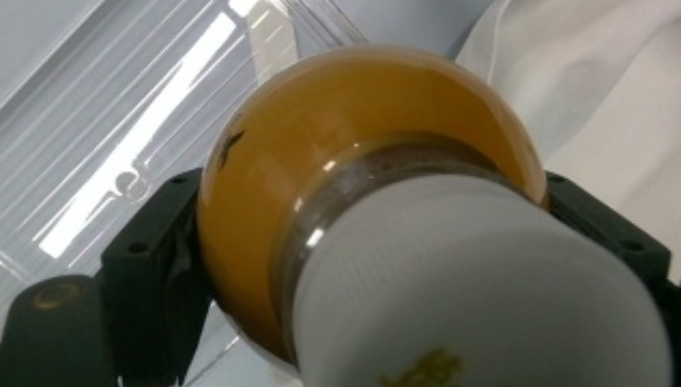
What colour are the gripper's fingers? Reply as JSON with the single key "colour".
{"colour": "black"}
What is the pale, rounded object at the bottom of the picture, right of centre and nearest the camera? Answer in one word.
Cap
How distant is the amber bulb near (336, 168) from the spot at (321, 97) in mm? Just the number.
13
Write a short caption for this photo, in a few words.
Gripper holding a capped amber bottle
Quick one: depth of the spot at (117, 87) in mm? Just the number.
234
